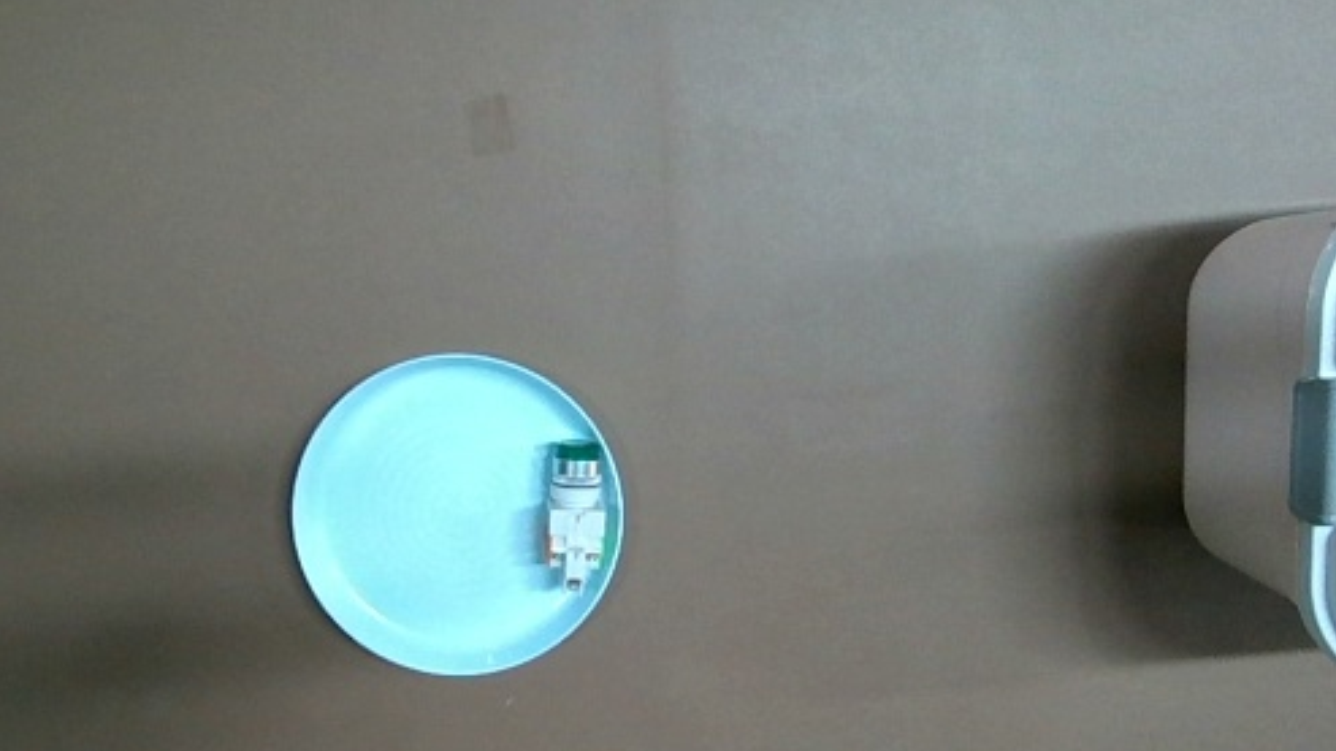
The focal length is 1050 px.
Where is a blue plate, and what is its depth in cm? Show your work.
Location: (418, 516)
Endpoints: (294, 515), (619, 515)
Size in the image = 619 - 294 = 325 px
Actual size ≈ 18.2 cm
Distance = focal length · actual size / size in the image = 1050 · 18.2 / 325 = 58.8 cm
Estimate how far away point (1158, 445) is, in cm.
60.1
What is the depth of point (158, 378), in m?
0.587
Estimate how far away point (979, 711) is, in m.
0.628
